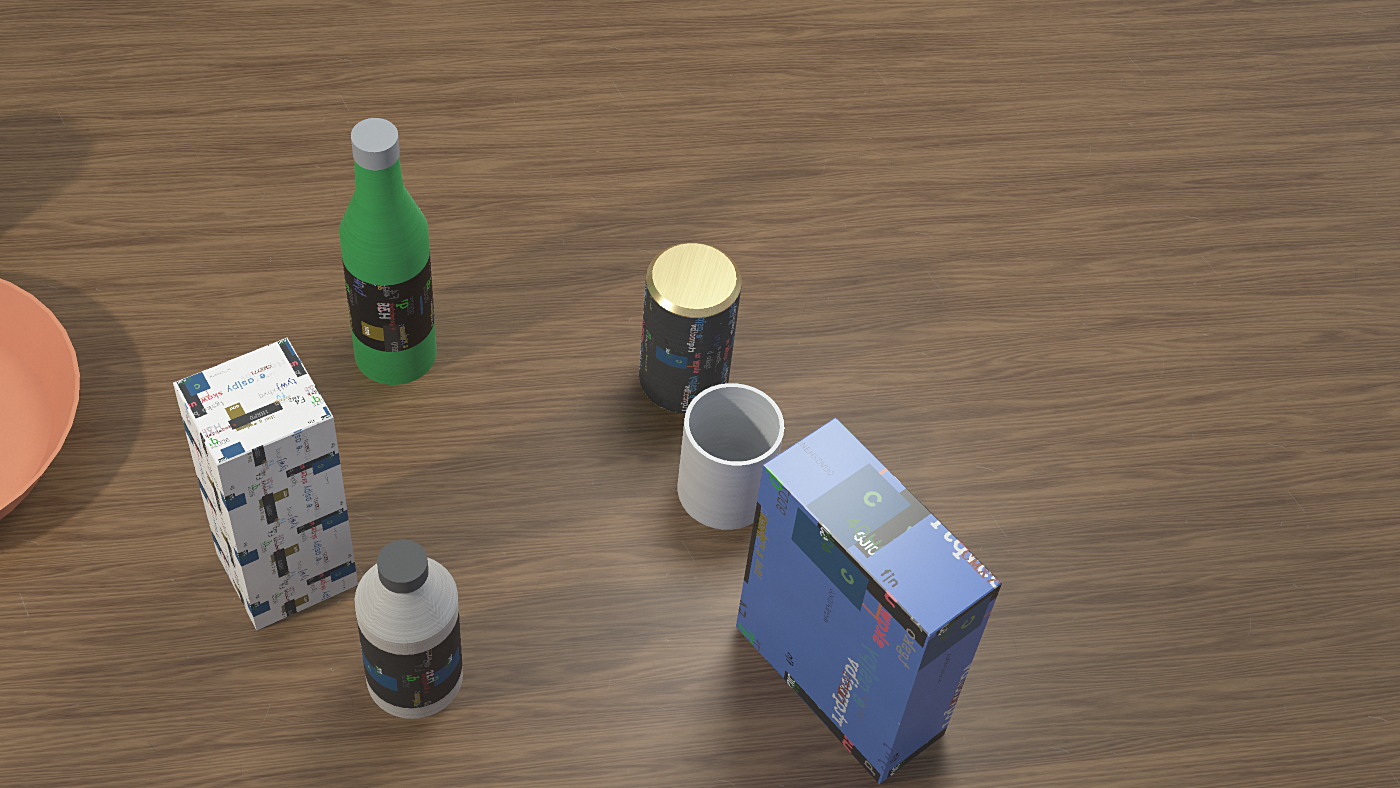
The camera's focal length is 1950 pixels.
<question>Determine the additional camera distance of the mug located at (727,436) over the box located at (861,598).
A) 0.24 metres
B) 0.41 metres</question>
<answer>A</answer>
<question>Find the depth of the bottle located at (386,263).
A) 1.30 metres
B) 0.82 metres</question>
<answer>A</answer>
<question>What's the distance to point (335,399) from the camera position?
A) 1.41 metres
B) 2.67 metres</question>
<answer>A</answer>
